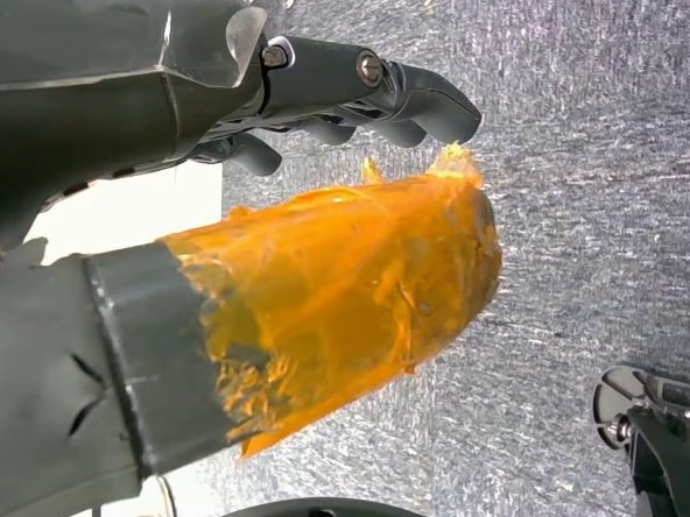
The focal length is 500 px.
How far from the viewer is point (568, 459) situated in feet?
1.99

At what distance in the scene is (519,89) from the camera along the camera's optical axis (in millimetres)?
656

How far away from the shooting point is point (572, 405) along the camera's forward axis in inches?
23.59

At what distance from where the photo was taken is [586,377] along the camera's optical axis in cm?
58.6

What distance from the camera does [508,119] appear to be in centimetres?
66.8

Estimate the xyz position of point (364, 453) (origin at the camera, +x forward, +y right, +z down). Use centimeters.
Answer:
(92.2, 3.5, 36.1)

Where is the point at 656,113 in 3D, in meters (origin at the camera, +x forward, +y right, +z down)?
(0.527, 0.326, -0.152)

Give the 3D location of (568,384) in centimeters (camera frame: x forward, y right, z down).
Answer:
(60.4, 26.9, 15.2)

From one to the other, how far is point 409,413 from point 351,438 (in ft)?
0.59

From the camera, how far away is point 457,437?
0.74 m

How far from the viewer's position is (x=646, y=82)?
1.754 ft

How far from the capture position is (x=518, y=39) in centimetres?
65.6

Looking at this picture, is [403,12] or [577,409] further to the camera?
[403,12]

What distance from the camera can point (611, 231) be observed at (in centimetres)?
56.3

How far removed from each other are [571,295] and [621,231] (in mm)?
93

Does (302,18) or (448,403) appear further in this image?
(302,18)

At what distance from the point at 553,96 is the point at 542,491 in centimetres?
49.7

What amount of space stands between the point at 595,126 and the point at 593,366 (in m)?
0.28

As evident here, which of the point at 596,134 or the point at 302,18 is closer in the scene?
the point at 596,134

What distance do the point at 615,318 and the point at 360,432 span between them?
1.730ft

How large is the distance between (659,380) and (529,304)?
0.571 feet
